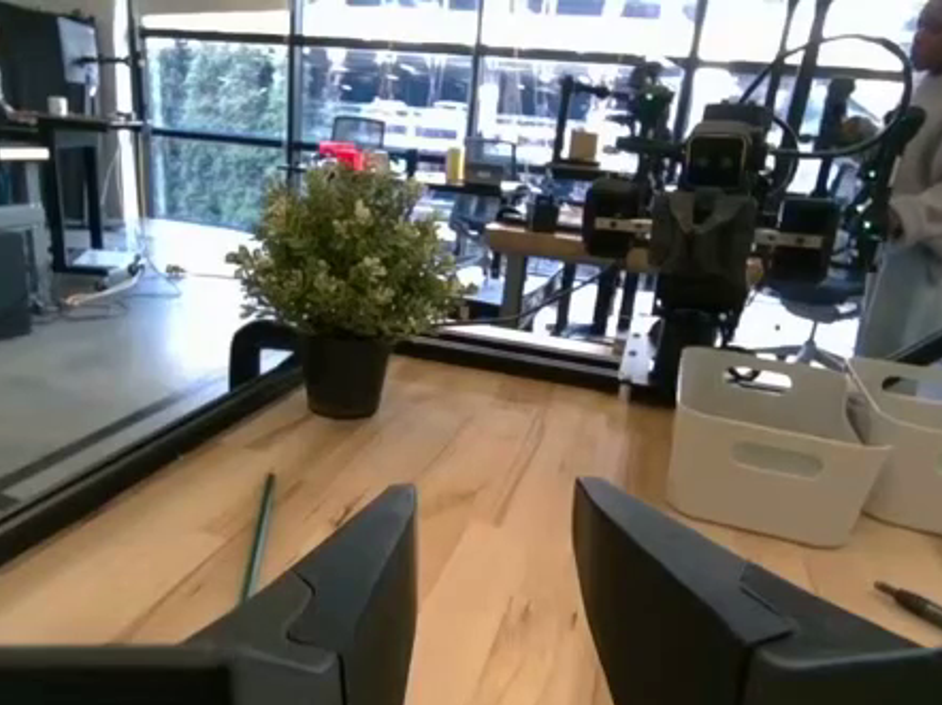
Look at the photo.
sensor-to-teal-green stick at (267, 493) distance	48.6 cm
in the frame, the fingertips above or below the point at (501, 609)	Above
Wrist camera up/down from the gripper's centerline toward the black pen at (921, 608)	Down
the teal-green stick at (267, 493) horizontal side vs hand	Left
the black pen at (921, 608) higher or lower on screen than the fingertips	Lower
